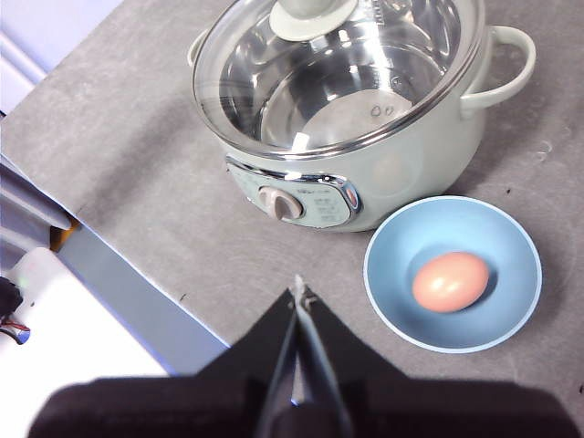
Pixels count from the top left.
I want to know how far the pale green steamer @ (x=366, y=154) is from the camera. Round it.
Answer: 29 cm
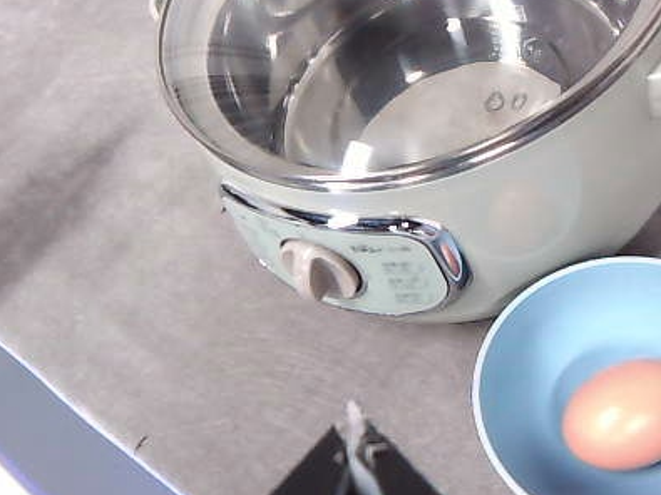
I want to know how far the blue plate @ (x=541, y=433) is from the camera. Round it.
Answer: 34 cm
